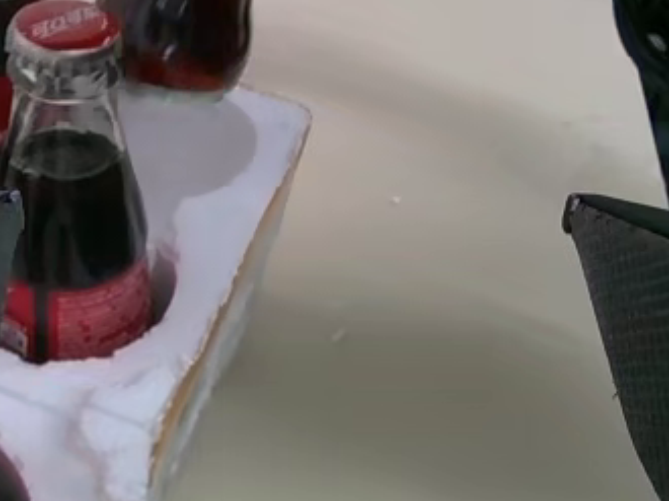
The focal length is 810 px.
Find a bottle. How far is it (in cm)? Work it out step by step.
Pixel: (82, 274)
Opposite edges: (67, 0), (77, 357)
Size in pixels = √((77 − 67)² + (357 − 0)²) = 357 px
Physical size ≈ 10.1 cm
Distance from the camera = focal length × physical size / size in pixels = 810 × 10.1 / 357 = 22.9 cm
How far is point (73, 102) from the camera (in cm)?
20.4
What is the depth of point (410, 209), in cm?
44.1
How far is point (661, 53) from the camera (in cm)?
36.2
